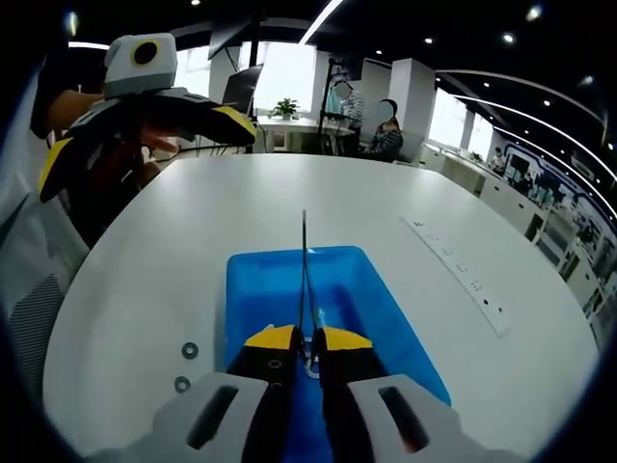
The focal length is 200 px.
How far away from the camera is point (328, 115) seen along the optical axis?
159.9 cm

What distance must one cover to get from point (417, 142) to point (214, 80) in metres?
4.04

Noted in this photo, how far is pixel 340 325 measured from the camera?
17.4 centimetres

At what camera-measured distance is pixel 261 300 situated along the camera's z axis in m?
0.18

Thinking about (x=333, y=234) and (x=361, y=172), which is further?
(x=361, y=172)

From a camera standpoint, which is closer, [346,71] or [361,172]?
[361,172]

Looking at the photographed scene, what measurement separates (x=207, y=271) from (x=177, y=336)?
0.284 ft

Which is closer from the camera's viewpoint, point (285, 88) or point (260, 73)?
point (260, 73)

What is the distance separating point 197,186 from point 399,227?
430 mm

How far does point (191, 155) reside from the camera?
3333 mm

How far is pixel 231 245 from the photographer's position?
253 mm

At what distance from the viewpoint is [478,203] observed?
59.5cm

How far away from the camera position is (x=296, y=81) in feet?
10.92

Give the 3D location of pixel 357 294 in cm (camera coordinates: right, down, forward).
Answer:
(4.6, 5.7, 18.6)

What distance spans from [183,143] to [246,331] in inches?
192.33

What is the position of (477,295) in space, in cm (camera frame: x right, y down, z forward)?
(24.3, 8.7, 21.0)

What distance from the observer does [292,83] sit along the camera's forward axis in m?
3.34

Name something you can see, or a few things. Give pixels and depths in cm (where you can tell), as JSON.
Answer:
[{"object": "tweezers", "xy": [304, 239]}, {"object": "container", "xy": [352, 290], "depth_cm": 19.4}]
